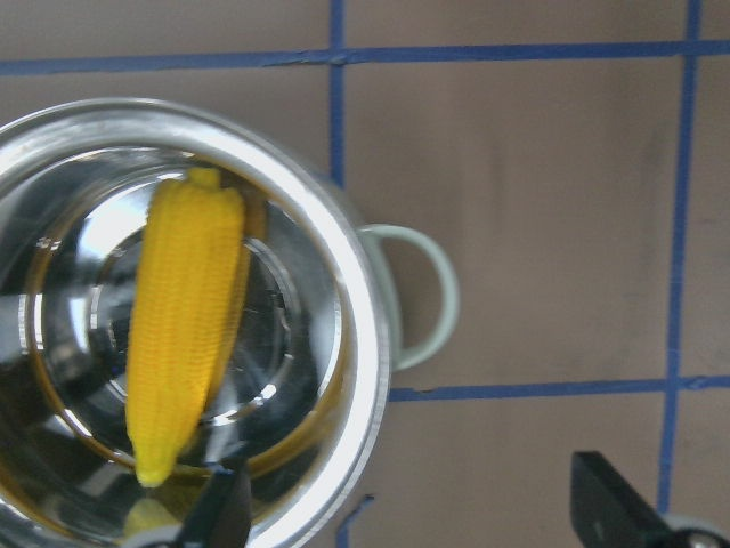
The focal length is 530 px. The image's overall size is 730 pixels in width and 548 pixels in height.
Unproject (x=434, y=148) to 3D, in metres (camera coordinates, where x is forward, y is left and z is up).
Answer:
(0.365, -0.046, 0.087)

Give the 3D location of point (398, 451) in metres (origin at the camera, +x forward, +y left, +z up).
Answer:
(0.393, -0.024, -0.130)

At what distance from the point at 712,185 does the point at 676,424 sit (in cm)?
17.5

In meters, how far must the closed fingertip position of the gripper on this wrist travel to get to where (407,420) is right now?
0.235

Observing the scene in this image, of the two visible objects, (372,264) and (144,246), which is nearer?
(372,264)

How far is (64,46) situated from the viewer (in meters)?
0.353

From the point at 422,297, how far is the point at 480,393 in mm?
83

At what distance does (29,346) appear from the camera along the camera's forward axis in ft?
1.059

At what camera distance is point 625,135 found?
365 millimetres

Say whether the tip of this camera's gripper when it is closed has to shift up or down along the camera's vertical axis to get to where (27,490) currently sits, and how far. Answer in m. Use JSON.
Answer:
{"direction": "down", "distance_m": 0.056}

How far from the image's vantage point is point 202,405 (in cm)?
33.3

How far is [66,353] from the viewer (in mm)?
336

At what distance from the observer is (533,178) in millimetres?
368

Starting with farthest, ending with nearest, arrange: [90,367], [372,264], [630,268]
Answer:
[630,268], [90,367], [372,264]

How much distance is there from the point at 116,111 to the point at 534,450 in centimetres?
35.0

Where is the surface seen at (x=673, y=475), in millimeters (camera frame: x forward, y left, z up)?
(398, -231, -151)

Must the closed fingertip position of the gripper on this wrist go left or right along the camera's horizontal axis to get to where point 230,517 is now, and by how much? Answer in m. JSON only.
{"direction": "left", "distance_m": 0.044}

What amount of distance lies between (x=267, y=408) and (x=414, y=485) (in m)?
0.130

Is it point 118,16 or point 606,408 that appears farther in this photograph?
point 606,408

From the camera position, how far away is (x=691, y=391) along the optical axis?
1.278 ft

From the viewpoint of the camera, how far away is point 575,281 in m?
0.378

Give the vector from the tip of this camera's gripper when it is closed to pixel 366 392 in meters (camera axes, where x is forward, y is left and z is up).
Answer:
(0.098, 0.012, 0.001)

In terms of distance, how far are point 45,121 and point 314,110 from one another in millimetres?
167

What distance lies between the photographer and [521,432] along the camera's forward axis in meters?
0.392

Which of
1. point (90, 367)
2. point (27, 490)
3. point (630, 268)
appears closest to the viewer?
point (27, 490)

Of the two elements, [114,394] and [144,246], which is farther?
[114,394]

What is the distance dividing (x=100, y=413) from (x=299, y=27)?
284 mm
